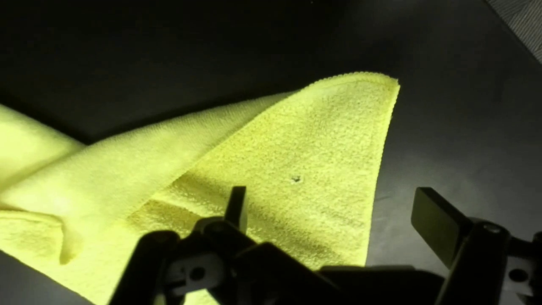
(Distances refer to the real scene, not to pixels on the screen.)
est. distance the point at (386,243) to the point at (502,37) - 15.2 cm
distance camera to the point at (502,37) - 18.0 cm
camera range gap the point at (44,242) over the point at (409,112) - 3.5 cm
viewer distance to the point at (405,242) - 23.0 cm
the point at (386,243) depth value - 23.2 cm
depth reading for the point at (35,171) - 22.6 cm
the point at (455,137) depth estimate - 20.2 cm
